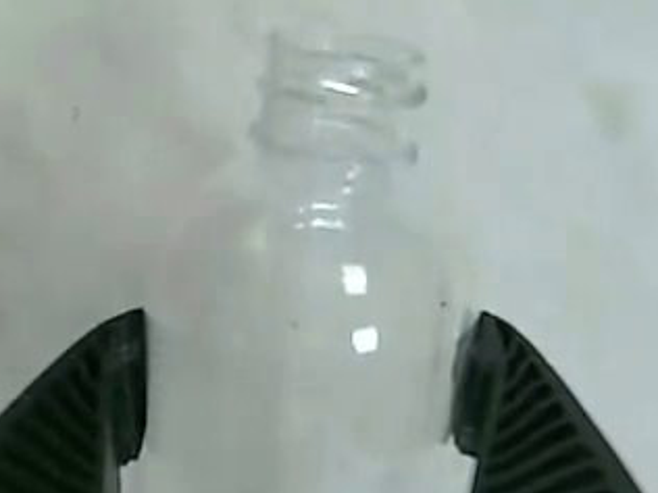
How far is the surface at (440, 5) from me, looking through this camera, in millimetres? No need to be exact. Tell me briefly.
170mm.

What is the direct line distance between the surface at (386, 13) and the surface at (417, 256), in millimetres? No need to be exact. Tell me briefly.
44mm or so.

Along the viewing direction, how far away is the surface at (417, 256), in millimetres? No need to be exact. Answer in a sentence.
Its depth is about 168mm.

depth from camera for the surface at (284, 154)
(Unit: millimetres) No need to be exact. Answer in a sentence.
I'd estimate 166mm.

Checking: how far is the surface at (573, 446) from my camera right now, in millimetres? No need to be exact. Tell me briefly.
Estimated at 107mm.

What's the range from the camera to the surface at (386, 13), in millimetres? No need to be exact. Tell me briefly.
Maybe 169mm.

